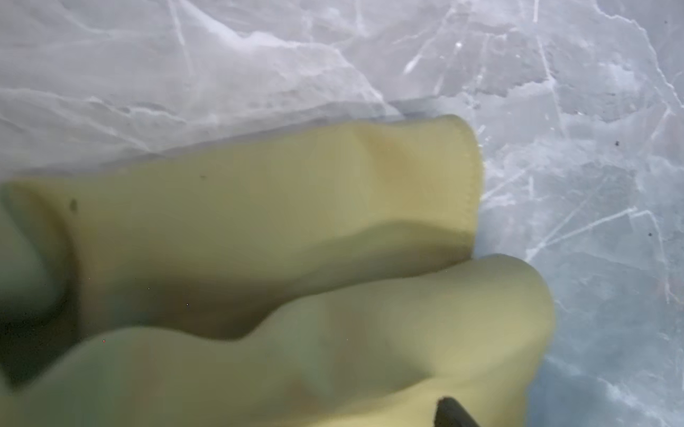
Of the spot at [646, 171] and the spot at [45, 174], the lower depth value goes to the spot at [45, 174].
The depth of the spot at [652, 302] minus the depth of the spot at [561, 274] comes out to 4.0 cm.
Measured from the camera, the spot at [89, 275] is 9.4 cm away.
The 3D distance between the spot at [561, 274] and the spot at [652, 302] comes to 9.1 cm.
From the lens, the spot at [221, 29] is about 11.6 cm away.
The camera's distance to the spot at [132, 102] comes out to 10.3 cm.
